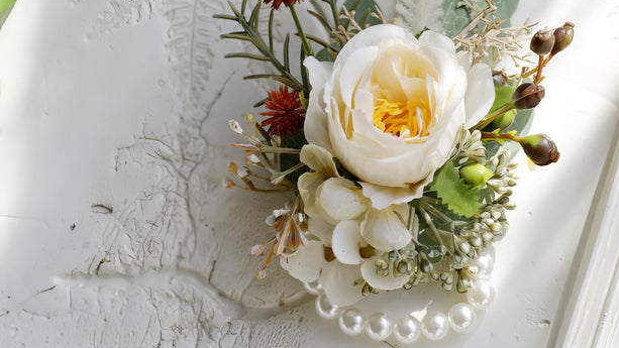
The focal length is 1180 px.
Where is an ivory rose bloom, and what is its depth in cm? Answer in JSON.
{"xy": [395, 107], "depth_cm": 37.6}
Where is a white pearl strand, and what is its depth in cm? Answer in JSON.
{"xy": [411, 323], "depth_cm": 41.2}
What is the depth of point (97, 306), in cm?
43.2
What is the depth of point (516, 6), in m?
0.439
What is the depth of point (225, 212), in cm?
43.3
